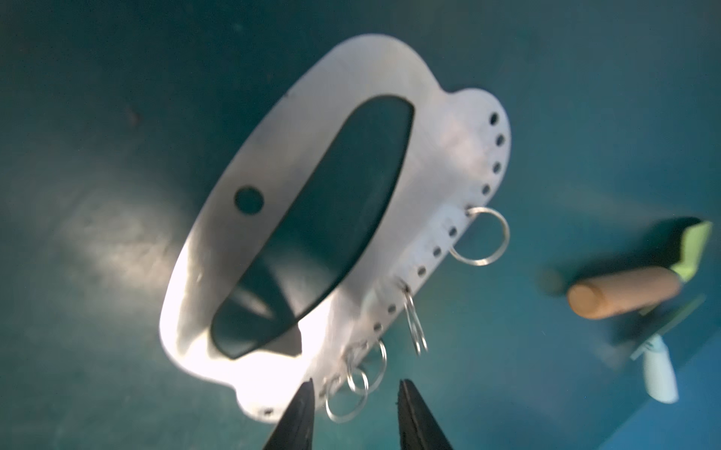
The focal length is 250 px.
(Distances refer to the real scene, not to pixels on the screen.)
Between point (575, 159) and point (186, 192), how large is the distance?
0.511ft

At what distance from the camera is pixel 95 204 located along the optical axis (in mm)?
61

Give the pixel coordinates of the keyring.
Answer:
(480, 263)

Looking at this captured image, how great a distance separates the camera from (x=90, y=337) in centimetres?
7.2

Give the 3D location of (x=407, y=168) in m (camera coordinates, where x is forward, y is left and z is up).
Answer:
(0.086, -0.018, 0.026)

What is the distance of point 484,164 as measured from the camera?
0.097 metres

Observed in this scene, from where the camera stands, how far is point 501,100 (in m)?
0.089

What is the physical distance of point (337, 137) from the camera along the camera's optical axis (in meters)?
0.074

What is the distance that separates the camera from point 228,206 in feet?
0.235

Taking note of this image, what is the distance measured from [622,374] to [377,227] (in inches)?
15.67

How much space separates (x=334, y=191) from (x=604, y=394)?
1.382 ft

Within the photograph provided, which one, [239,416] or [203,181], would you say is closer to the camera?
[203,181]

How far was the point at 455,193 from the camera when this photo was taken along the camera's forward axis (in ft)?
0.320

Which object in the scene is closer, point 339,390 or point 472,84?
point 472,84

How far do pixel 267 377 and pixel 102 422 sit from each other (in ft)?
0.175

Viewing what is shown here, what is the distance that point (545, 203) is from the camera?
0.395 ft

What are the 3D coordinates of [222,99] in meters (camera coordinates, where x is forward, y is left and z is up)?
(0.061, 0.032, 0.034)

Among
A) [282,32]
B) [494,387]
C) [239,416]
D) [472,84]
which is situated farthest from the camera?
[494,387]
